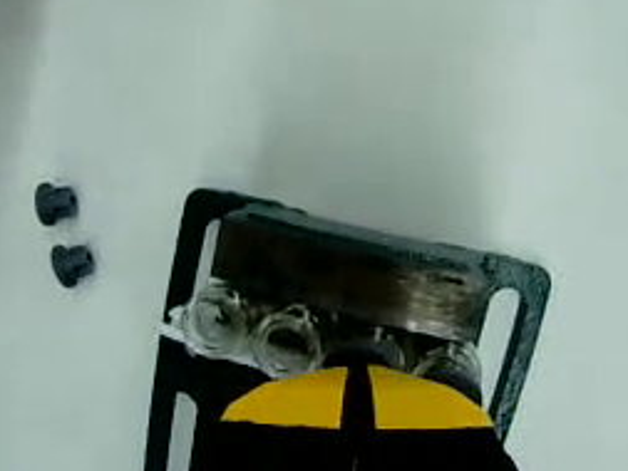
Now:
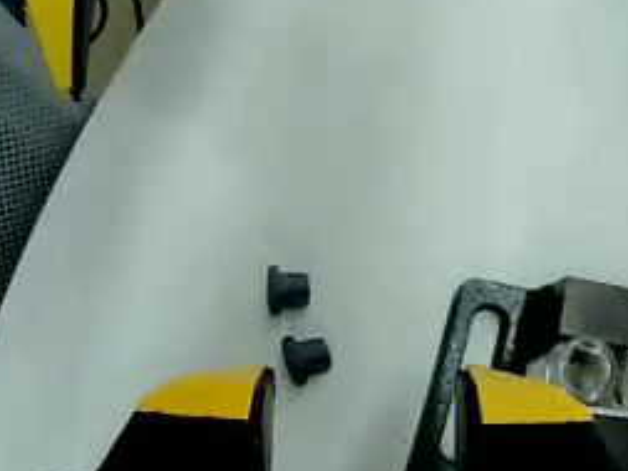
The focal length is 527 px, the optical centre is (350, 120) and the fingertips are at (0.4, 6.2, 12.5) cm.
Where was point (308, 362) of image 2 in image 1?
[74, 268]
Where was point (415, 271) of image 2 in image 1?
[172, 181]
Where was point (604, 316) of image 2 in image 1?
[256, 267]
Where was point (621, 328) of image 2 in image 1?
[278, 283]
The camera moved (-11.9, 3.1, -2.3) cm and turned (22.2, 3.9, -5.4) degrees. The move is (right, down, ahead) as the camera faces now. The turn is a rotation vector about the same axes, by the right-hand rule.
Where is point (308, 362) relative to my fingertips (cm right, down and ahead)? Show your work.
Match in image 1: (74, 268)
Lens distortion: too large to triangulate
Estimated depth ≈ 16.5 cm
Right of the camera ≈ -1.4 cm
Down from the camera ≈ 8.2 cm
Offset = (right, down, depth) - fingertips = (-1.4, 8.2, 16.5) - (0.4, 6.2, 12.5) = (-1.8, 2.0, 4.0) cm
Between the fingers? no
